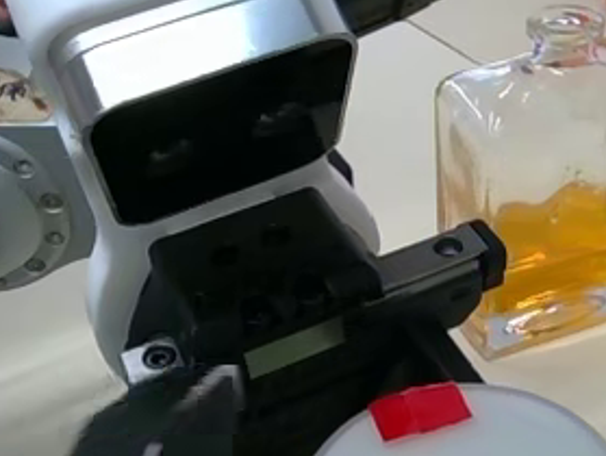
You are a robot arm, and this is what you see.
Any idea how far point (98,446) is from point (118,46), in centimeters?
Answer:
They're about 5.5 centimeters apart.
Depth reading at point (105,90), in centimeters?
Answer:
About 11.4 centimeters.
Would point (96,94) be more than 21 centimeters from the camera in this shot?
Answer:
No.
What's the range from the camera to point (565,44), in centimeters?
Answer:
Roughly 33.7 centimeters.
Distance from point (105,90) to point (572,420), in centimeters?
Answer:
I get 7.1 centimeters.
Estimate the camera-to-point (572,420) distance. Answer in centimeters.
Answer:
9.6 centimeters or so.
